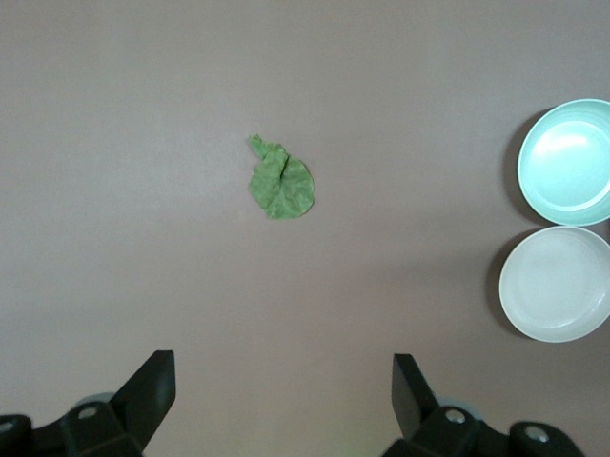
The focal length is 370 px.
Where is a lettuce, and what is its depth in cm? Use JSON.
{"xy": [281, 186], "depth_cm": 61.7}
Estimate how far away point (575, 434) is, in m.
0.662
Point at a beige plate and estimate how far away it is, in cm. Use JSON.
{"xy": [558, 283], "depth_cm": 62.2}
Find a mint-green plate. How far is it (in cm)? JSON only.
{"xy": [568, 161], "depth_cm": 59.6}
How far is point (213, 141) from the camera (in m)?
0.614
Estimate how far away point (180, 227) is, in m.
0.633
